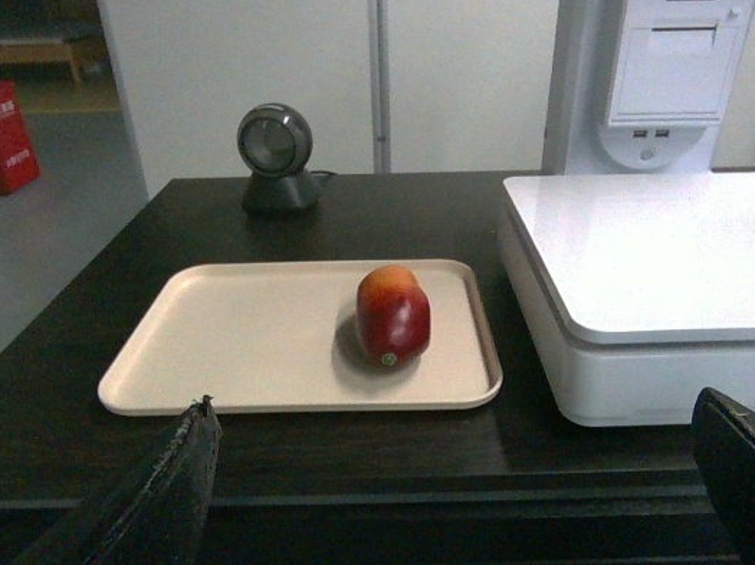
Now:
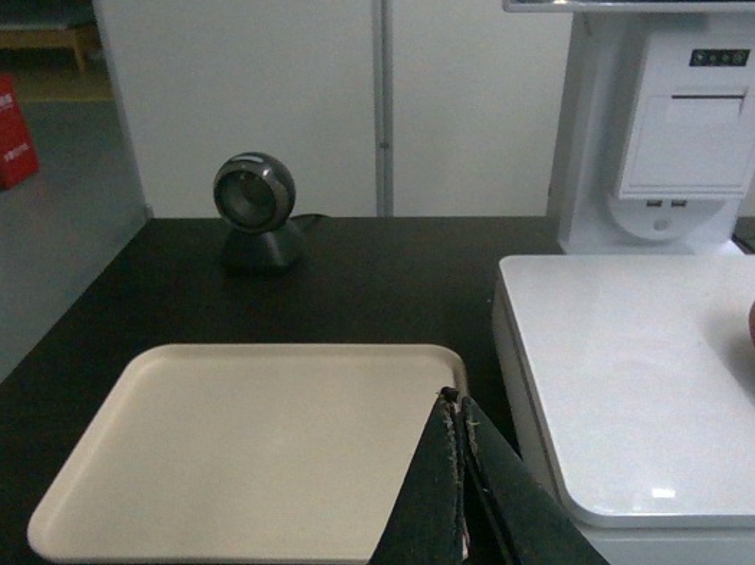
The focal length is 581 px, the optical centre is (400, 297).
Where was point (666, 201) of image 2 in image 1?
[651, 131]
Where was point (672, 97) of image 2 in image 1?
[652, 29]
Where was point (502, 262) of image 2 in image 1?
[506, 181]
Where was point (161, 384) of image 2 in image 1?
[200, 296]
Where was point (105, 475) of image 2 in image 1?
[158, 358]
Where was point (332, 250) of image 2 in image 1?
[346, 198]
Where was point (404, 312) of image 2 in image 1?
[417, 241]
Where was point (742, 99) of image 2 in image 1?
[714, 31]
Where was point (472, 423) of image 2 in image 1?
on the gripper
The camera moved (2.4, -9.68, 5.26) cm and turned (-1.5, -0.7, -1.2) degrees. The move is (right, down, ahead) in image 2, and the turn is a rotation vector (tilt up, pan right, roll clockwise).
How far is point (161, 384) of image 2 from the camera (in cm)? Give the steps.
Same point in image 1: (200, 296)
Lens distortion: small
Without the rotation = (200, 296) rotated by (1.5, 0.7, 1.2) degrees = (208, 277)
Shift in y = 277 - 384 = -107 px
Pixels from centre = 277 - 297 = -20 px
Depth = (focal length * move down - pixels from centre * move ahead) / shift = (581 * (-9.68) - (-20) * 5.26) / (-107) = (-5624.08 - (-105.2)) / (-107) = -5518.88 / (-107) = 51.6 cm
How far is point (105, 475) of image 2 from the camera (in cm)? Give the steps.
Same point in image 1: (158, 358)
Lens distortion: small
Without the rotation = (158, 358) rotated by (1.5, 0.7, 1.2) degrees = (166, 337)
Shift in y = 337 - 475 = -138 px
Pixels from centre = 337 - 297 = 40 px
Depth = (focal length * move down - pixels from centre * move ahead) / shift = (581 * (-9.68) - 40 * 5.26) / (-138) = (-5624.08 - 210.4) / (-138) = -5834.48 / (-138) = 42.3 cm
